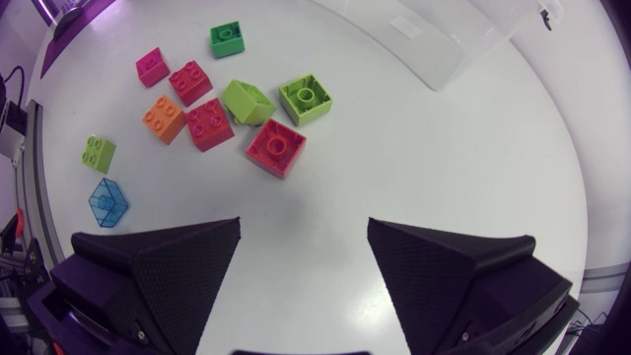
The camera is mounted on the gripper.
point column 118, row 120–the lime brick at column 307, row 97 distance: 0.204 metres
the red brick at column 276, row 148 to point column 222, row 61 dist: 0.119 metres
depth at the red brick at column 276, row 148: 0.167 metres
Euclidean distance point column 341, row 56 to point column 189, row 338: 0.248 metres
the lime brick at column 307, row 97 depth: 0.179 metres
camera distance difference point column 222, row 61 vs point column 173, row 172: 0.034 metres
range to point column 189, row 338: 0.050 metres
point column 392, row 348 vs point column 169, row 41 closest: point column 392, row 348
